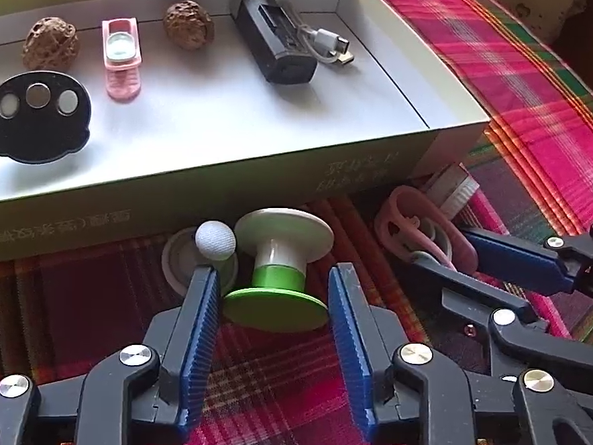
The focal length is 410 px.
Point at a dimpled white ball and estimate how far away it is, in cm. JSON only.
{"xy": [214, 239], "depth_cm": 11.8}
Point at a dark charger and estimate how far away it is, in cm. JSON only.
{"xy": [277, 37], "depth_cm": 20.4}
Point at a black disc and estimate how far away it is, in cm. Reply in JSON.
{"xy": [39, 117], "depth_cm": 14.7}
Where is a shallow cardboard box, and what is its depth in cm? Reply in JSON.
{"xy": [166, 211], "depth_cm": 13.5}
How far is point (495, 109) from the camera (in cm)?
24.6
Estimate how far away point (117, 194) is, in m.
0.118
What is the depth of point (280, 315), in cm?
11.9
